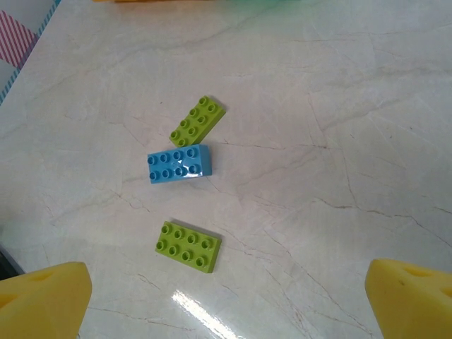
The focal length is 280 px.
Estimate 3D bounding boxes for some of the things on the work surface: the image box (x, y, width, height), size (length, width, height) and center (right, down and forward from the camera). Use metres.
blue toy brick: [148, 144, 64, 40], [0.067, 0.030, 0.028], [-0.047, -0.002, 0.286] m

